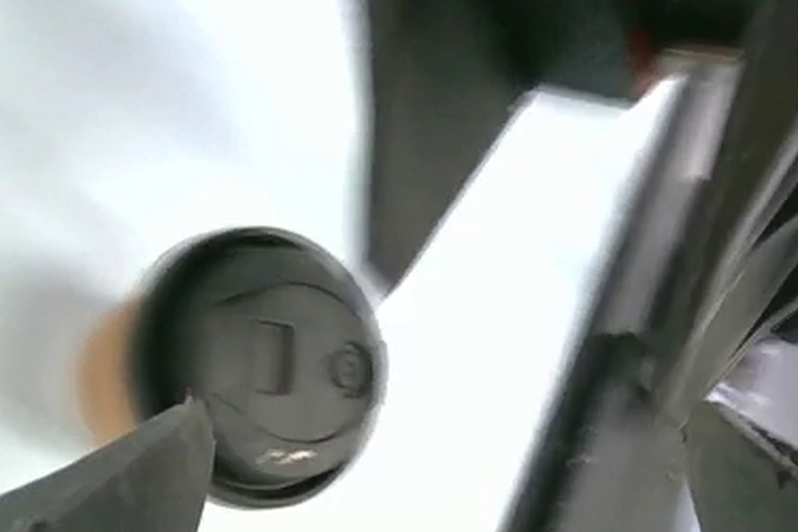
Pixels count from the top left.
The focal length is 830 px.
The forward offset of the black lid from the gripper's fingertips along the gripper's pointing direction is 7.4 centimeters.
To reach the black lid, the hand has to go left.
